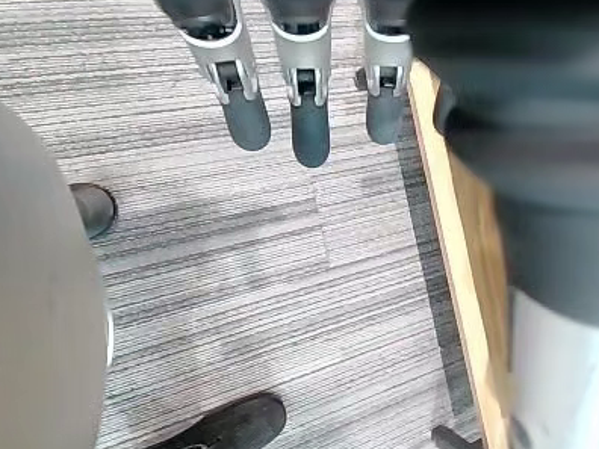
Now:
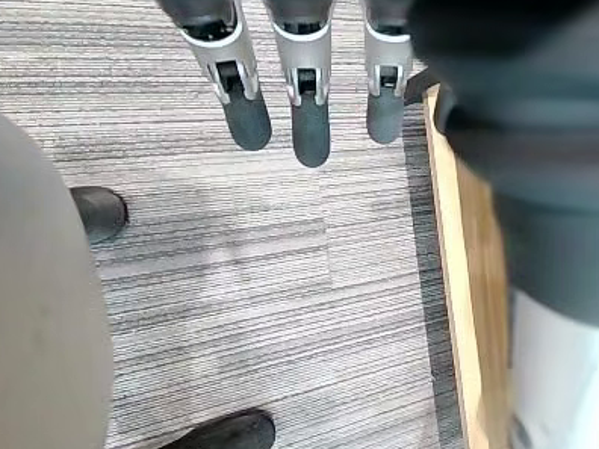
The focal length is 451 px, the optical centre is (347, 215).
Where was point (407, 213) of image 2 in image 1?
[400, 186]
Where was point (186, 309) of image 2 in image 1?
[186, 298]
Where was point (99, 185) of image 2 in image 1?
[84, 181]
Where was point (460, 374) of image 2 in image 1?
[466, 343]
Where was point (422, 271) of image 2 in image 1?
[420, 243]
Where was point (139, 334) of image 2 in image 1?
[141, 327]
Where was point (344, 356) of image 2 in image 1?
[348, 333]
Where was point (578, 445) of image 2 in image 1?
on the gripper
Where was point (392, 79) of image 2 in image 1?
on the gripper
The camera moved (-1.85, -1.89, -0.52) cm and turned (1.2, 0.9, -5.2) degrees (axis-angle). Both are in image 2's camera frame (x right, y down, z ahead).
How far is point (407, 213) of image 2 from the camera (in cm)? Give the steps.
Match in image 1: (400, 186)
Lens distortion: small
With the camera's turn undone = (400, 186) rotated by (-1.2, -0.9, 5.2) degrees = (395, 200)
Parallax in y = 200 − 213 = -13 px
Pixels from centre = 200 − 215 = -15 px
Depth = (focal length × move down − pixels from centre × move ahead) ÷ parallax = (451 × (-1.89) − (-15) × (-0.52)) ÷ (-13) = (-852.39 − 7.8) ÷ (-13) = -860.19 ÷ (-13) = 66.2 cm
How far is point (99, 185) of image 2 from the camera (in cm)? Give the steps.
Match in image 1: (84, 181)
Lens distortion: small
With the camera's turn undone = (84, 181) rotated by (-1.2, -0.9, 5.2) degrees = (79, 166)
Parallax in x = 79 − 99 = -20 px
Pixels from centre = 79 − 347 = -268 px
Depth = (focal length × move right − pixels from centre × move ahead) ÷ parallax = (451 × (-1.85) − (-268) × (-0.52)) ÷ (-20) = (-834.35 − 139.36) ÷ (-20) = -973.71 ÷ (-20) = 48.7 cm
